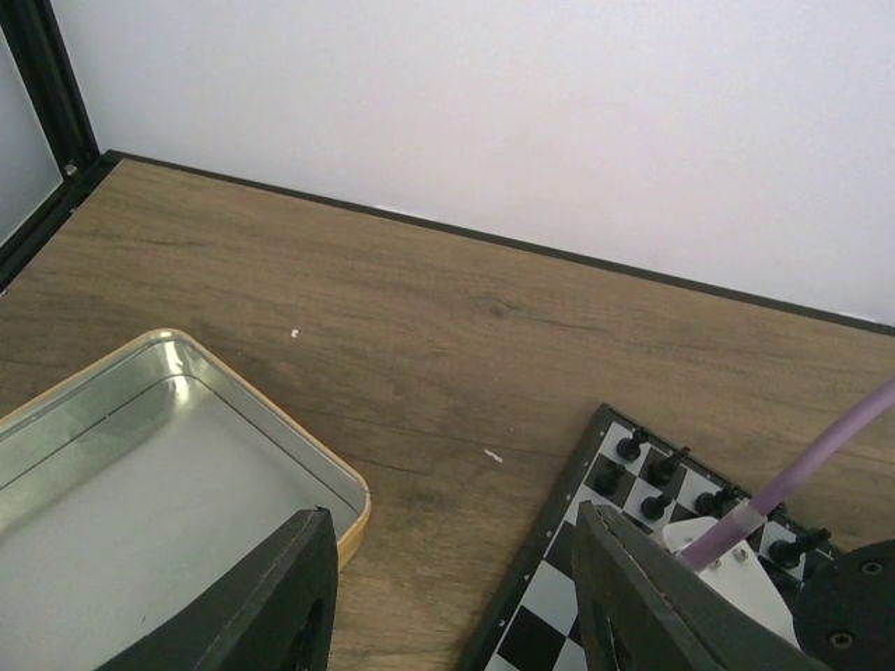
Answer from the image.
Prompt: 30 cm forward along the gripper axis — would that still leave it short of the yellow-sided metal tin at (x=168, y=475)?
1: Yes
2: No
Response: 2: No

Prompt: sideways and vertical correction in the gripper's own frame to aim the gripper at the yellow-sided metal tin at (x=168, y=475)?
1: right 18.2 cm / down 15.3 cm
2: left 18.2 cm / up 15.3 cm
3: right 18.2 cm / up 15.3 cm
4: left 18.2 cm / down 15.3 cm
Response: 4: left 18.2 cm / down 15.3 cm

